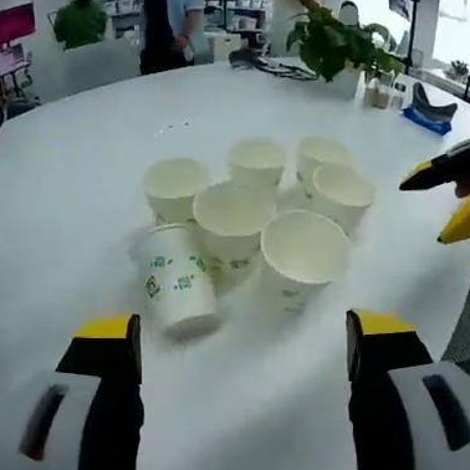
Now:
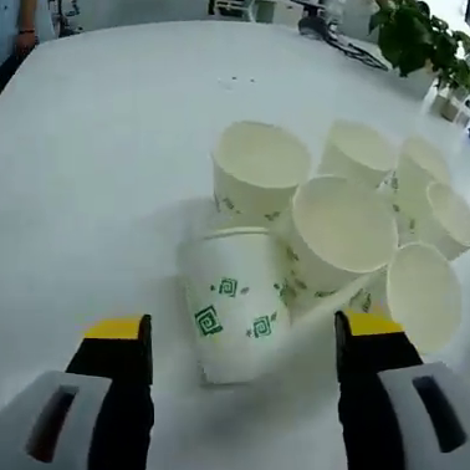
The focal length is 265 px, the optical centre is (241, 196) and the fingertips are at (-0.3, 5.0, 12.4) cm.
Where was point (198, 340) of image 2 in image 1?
[149, 301]
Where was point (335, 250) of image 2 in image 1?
[224, 226]
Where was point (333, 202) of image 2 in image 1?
[226, 198]
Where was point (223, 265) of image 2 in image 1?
[154, 249]
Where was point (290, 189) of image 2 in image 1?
[193, 196]
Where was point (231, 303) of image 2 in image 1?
[163, 272]
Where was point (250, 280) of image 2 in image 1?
[173, 255]
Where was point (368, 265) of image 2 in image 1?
[248, 231]
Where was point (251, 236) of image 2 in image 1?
[172, 230]
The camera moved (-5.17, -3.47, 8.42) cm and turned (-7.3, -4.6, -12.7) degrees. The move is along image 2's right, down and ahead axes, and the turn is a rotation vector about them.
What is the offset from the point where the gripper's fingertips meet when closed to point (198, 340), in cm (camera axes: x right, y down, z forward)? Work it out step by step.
Same point in image 1: (149, 301)
Lens distortion: large, but it mostly cancels out here
Without the rotation = (149, 301) rotated by (7.3, 4.6, 12.7) degrees = (159, 243)
Disparity in y = 243 - 340 = -97 px
Pixels from centre = 243 - 196 = 47 px
Depth = (focal length * move down - pixels from centre * move ahead) / disparity = (265 * (-3.47) - 47 * 8.42) / (-97) = (-919.55 - 395.74) / (-97) = -1315.29 / (-97) = 13.6 cm
Right of the camera ~ -2.5 cm
Down from the camera ~ 8.3 cm
From the fingertips = (right, down, depth) - fingertips = (-2.5, 8.3, 13.6) - (-0.3, 5.0, 12.4) = (-2.2, 3.3, 1.2) cm
Between the fingers? no
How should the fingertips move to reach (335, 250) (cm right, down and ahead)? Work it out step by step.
Same point in image 1: (224, 226)
Lens distortion: small
Without the rotation = (224, 226) rotated by (7.3, 4.6, 12.7) degrees = (243, 190)
Disparity in x = 243 - 335 = -92 px
Pixels from centre = 243 - 241 = 2 px
Depth = (focal length * move right - pixels from centre * move ahead) / disparity = (265 * (-5.17) - 2 * 8.42) / (-92) = (-1370.05 - 16.84) / (-92) = -1386.89 / (-92) = 15.1 cm
Right of the camera ~ 5.7 cm
Down from the camera ~ 3.2 cm
From the fingertips = (right, down, depth) - fingertips = (5.7, 3.2, 15.1) - (-0.3, 5.0, 12.4) = (6.0, -1.8, 2.7) cm
Between the fingers? no
